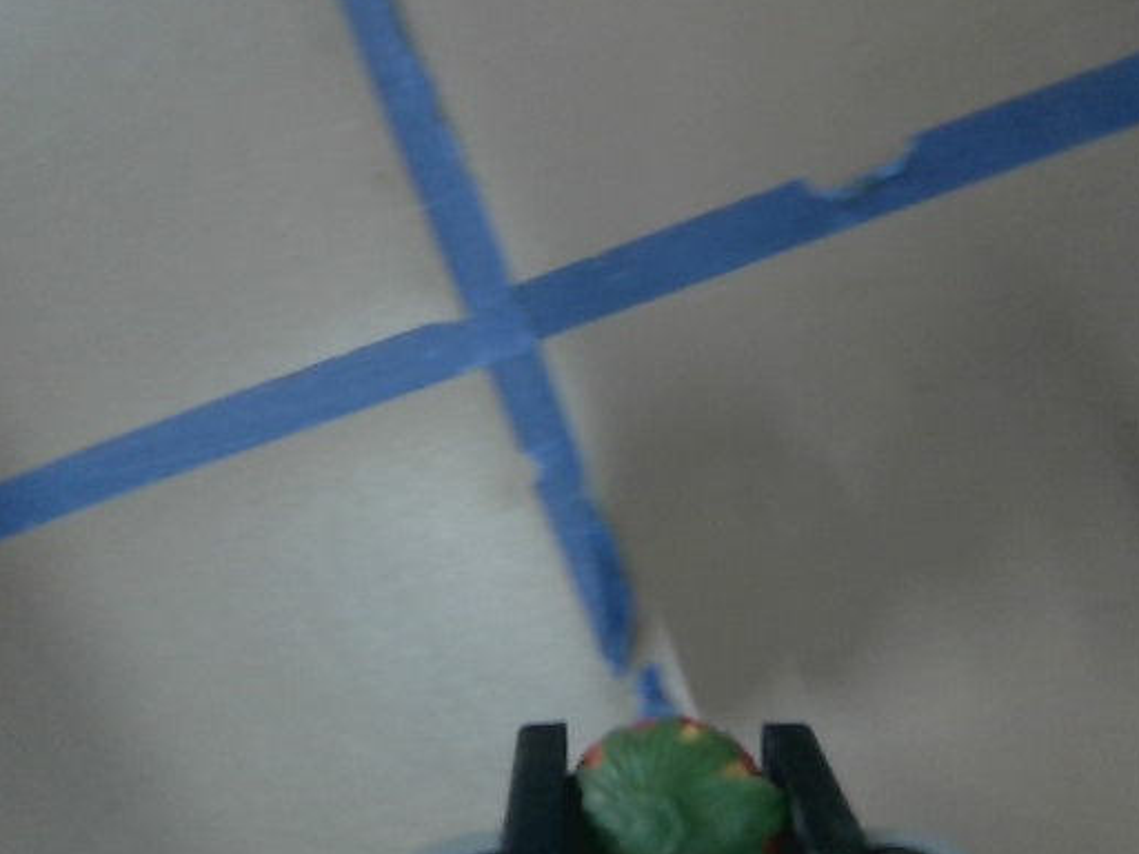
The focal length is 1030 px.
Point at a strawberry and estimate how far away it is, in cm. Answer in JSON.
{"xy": [684, 815], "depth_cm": 12.8}
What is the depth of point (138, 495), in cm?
18.3
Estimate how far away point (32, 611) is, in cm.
19.0
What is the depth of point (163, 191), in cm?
17.2
